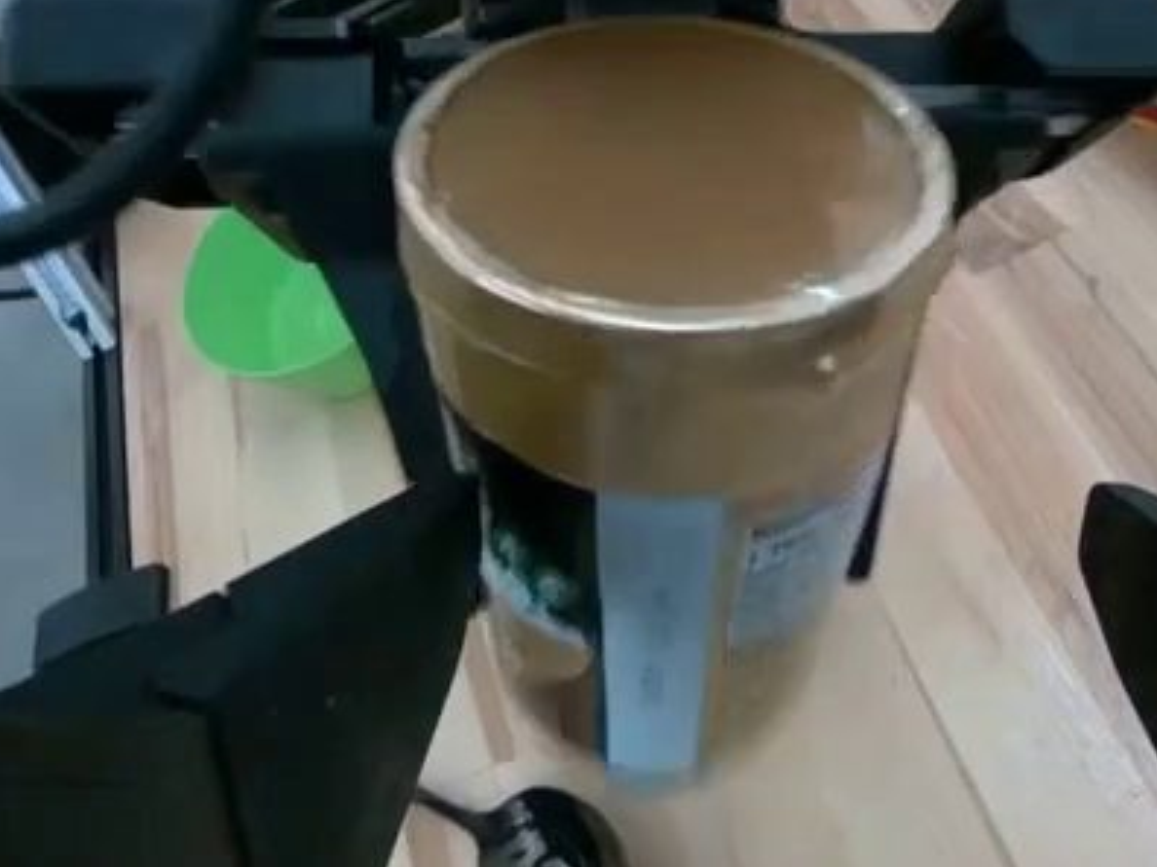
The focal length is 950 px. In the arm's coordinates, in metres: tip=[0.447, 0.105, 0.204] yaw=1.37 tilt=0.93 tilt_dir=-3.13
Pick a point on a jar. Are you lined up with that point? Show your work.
Jar: at (673, 383)
Spot straight below the gripper: (791, 519)
Gap right in the picture: about -0.005 m
Gap up in the picture: about 0.002 m
Picture right, in the arm's axes = (cos(yaw), sin(yaw)) = (cos(1.37), sin(1.37)) = (0.199, 0.980)
Picture up, in the arm's axes = (-sin(yaw), cos(yaw)) = (-0.980, 0.199)
Move = gap right * picture right + gap up * picture up = -0.005 * (0.199, 0.980) + 0.002 * (-0.980, 0.199) = (-0.003, -0.005) m
Goal = tip + move = (0.447, 0.105) + (-0.003, -0.005) = (0.444, 0.100) m
Length of the move = sqrt((-0.003)^2 + (-0.005)^2) = 0.006 m
Lined up (within 0.02 m)? 0.006 < 0.02, so yes
